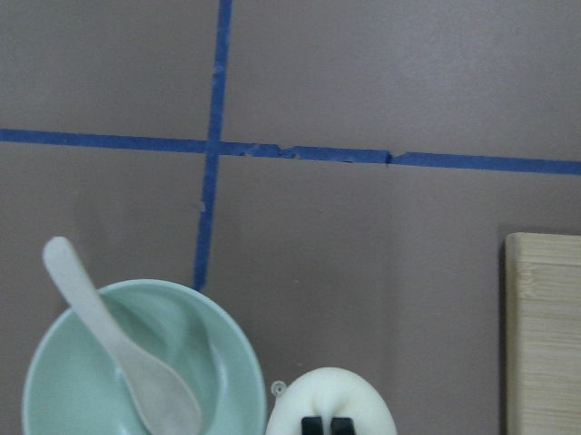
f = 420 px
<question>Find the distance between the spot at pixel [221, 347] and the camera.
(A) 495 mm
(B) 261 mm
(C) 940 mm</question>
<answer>B</answer>
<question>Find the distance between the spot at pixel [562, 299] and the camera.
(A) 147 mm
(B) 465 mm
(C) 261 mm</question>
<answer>C</answer>
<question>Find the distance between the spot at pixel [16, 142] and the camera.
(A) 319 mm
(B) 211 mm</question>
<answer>A</answer>
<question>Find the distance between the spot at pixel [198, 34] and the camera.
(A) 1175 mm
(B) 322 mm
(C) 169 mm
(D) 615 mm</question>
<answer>B</answer>
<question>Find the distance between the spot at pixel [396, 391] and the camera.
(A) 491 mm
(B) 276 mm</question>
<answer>B</answer>
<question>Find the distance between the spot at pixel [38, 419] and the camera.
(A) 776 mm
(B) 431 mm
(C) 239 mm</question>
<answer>C</answer>
